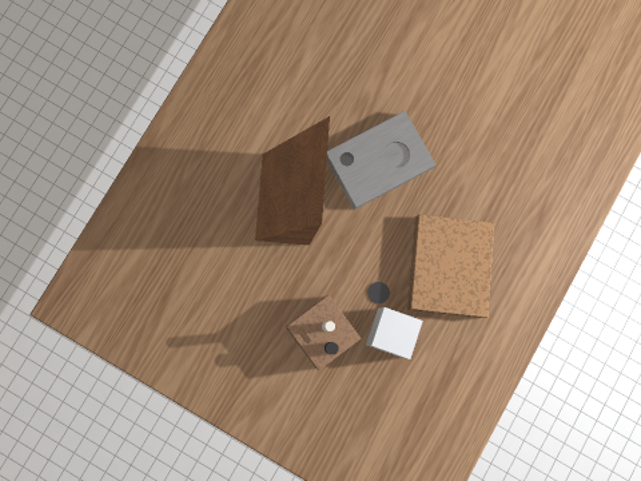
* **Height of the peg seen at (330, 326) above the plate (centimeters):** 4.3
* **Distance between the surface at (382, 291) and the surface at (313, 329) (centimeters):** 10.4
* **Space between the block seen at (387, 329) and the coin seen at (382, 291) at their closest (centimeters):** 0.6
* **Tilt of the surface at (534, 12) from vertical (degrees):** 90
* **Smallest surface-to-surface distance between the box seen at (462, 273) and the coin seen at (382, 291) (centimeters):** 2.3
